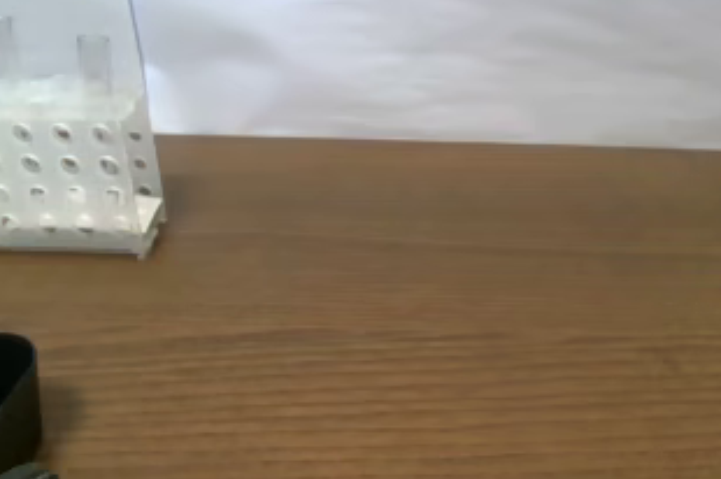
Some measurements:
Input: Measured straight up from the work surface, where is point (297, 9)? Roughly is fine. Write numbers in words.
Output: ten centimetres
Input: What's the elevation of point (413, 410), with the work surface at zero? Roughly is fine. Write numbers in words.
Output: zero centimetres
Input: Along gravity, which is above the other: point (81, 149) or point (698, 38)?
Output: point (698, 38)
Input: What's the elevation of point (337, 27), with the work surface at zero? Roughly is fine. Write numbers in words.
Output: nine centimetres
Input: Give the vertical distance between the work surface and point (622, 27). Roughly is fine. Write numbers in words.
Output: ten centimetres
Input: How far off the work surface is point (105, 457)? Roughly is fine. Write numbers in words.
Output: zero centimetres
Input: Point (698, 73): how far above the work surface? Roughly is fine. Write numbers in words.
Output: seven centimetres
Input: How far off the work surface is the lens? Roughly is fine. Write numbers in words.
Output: twenty-five centimetres
